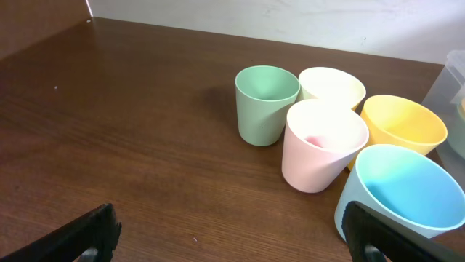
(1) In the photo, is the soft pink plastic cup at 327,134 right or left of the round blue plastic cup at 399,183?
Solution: left
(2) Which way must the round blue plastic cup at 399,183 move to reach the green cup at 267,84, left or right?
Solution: left
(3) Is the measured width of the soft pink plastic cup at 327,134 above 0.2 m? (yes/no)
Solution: No
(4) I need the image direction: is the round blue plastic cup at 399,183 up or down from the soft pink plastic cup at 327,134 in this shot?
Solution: down
